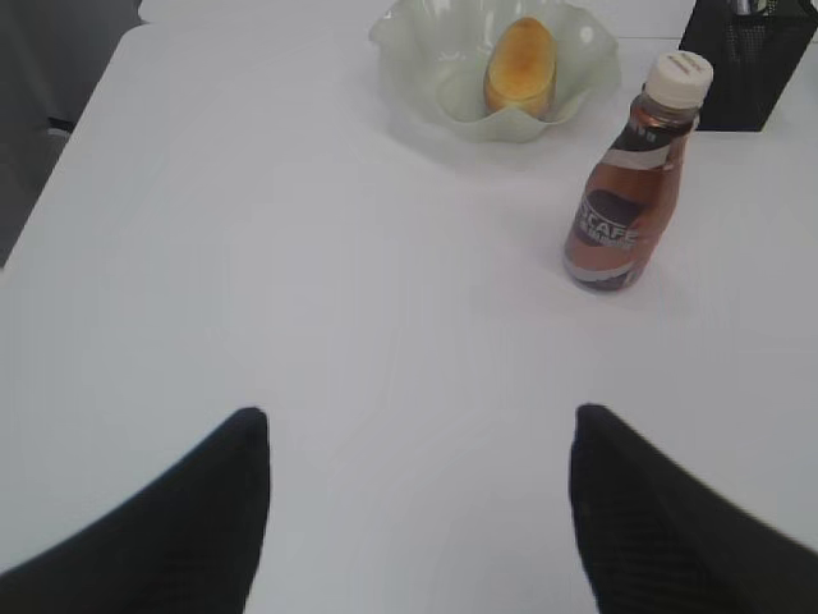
How far must the end effector move forward until its tips are level with the bread? [mm] Just the number.
428
How far must the end effector move forward until its tips are level with the coffee bottle? [mm] Just the number.
264
I'm aiming for the coffee bottle: left or right from here?
right
need to line the fingers up with the bread, which way, left or right?
right
